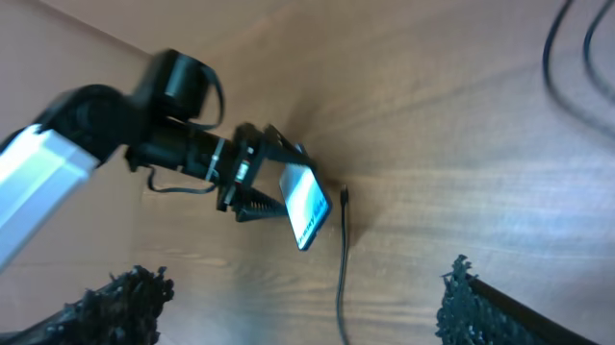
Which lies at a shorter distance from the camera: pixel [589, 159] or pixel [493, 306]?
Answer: Pixel [493, 306]
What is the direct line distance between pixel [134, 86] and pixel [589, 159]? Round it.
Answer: 108 cm
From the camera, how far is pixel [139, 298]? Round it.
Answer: 8 cm
